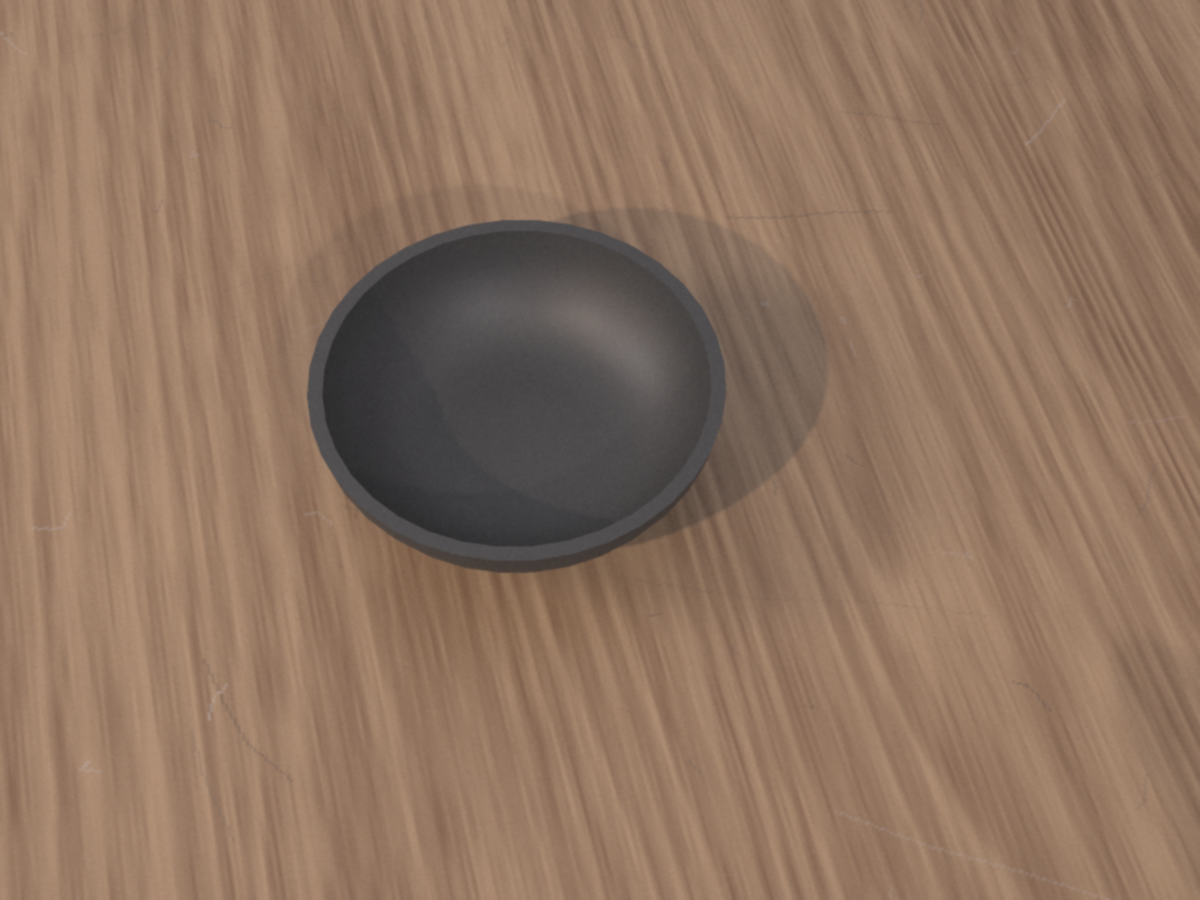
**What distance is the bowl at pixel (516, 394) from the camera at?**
Roughly 39.1 cm from the viewpoint.

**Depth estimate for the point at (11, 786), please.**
I'd estimate 34.6 cm.

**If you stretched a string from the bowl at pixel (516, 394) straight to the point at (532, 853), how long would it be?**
Around 10.0 cm.

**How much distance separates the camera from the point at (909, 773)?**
34.8 cm, roughly.

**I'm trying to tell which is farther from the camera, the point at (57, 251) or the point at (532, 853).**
Looks like the point at (57, 251).

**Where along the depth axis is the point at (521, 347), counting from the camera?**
The camera is 39.7 cm from the point at (521, 347).

